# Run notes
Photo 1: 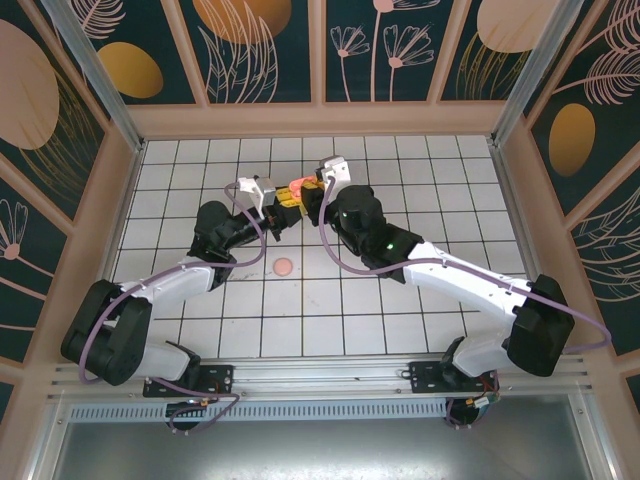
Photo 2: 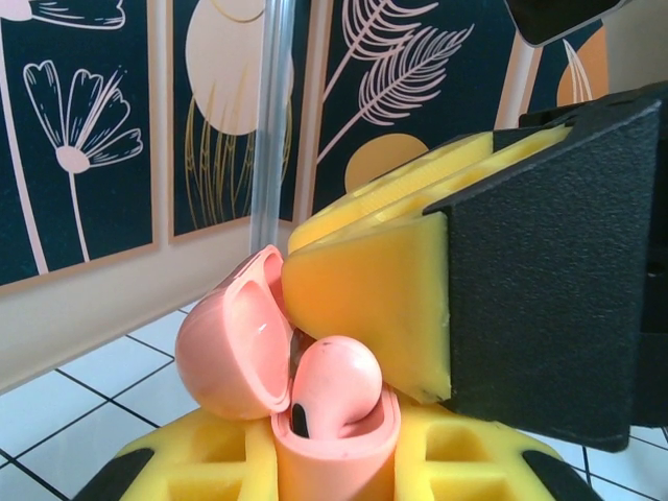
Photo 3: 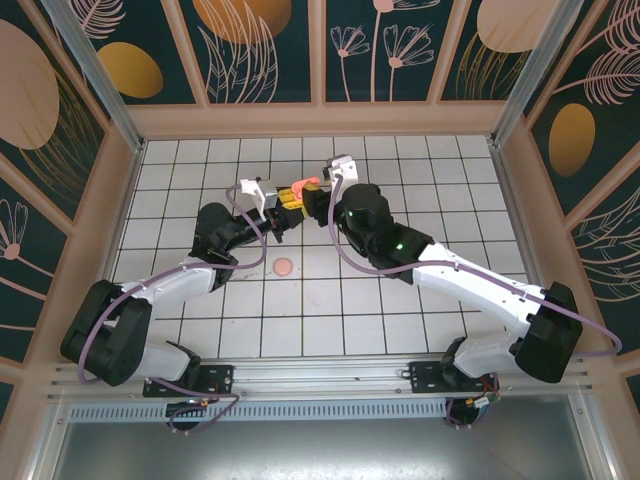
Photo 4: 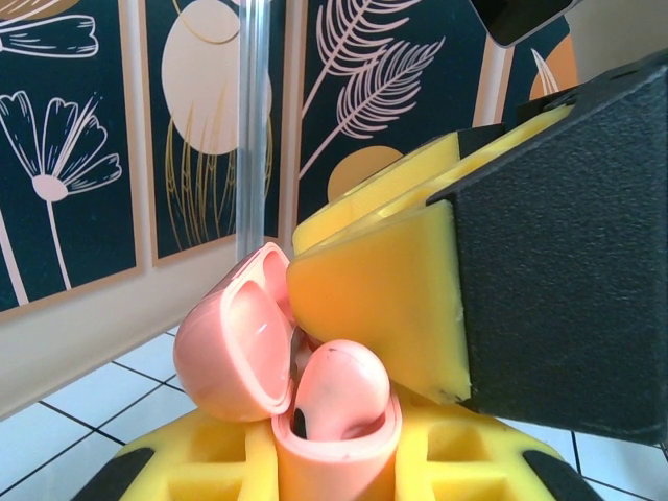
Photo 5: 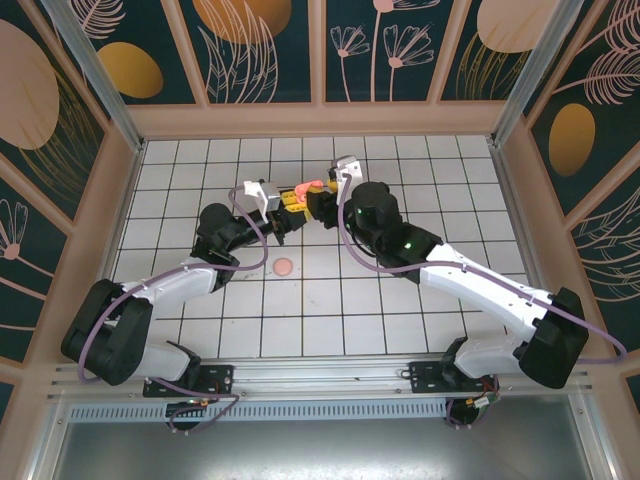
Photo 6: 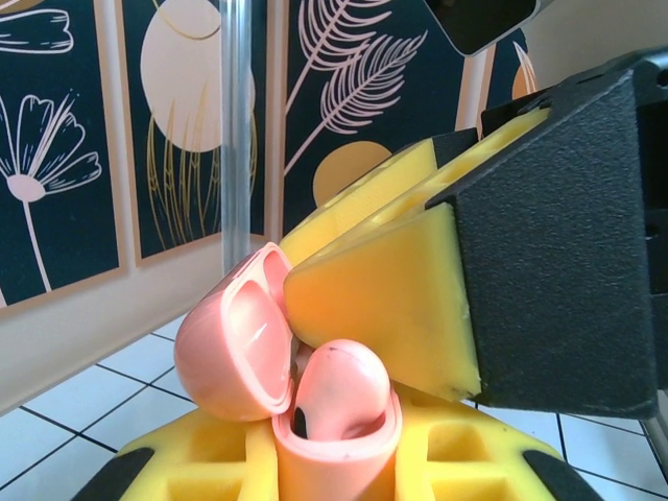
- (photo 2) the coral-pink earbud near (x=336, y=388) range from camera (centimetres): 6.5
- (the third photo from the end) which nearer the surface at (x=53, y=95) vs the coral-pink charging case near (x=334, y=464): coral-pink charging case near (x=334, y=464)
